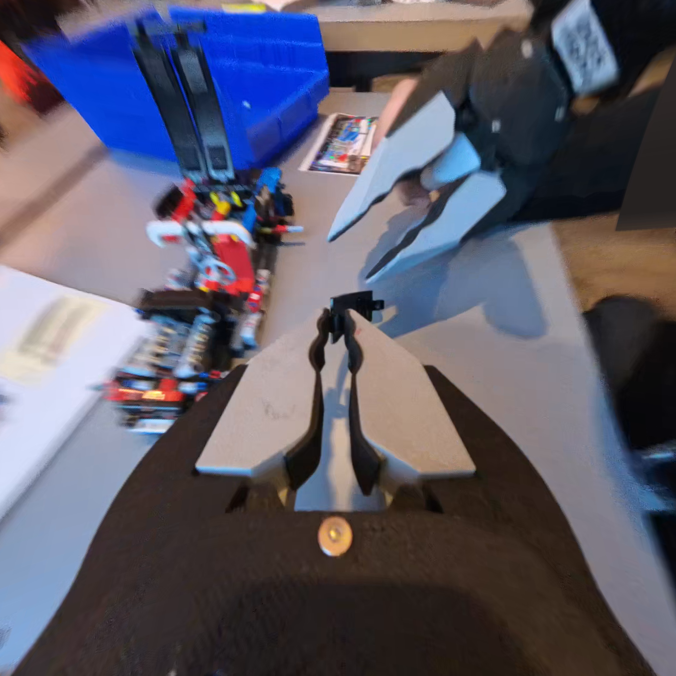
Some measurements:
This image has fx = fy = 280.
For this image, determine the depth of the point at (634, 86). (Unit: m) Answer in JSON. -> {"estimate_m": 0.363}
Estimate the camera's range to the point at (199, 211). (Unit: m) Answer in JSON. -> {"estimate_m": 0.265}
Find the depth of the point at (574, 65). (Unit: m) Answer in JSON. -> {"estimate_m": 0.154}
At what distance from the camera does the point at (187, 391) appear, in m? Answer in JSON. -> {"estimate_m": 0.183}
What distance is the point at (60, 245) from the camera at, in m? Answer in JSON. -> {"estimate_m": 0.309}
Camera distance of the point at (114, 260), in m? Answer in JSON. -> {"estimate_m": 0.292}
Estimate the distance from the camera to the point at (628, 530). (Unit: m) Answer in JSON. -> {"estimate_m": 0.151}
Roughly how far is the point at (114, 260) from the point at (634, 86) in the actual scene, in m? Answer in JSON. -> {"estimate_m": 0.659}
